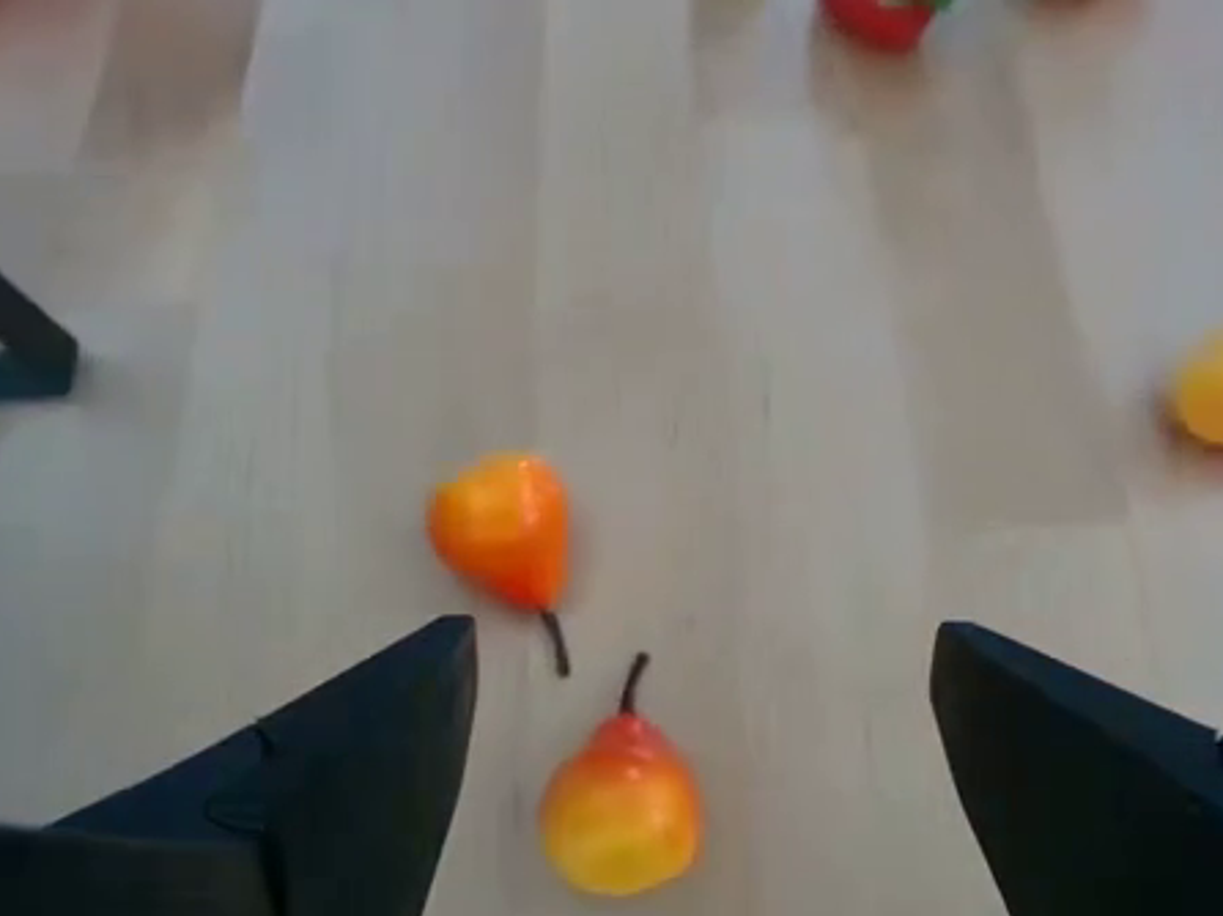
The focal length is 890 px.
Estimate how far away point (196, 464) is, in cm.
22.4
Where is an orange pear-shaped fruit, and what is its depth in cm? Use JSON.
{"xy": [621, 810], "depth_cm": 16.3}
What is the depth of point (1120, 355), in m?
0.224
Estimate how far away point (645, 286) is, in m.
0.239
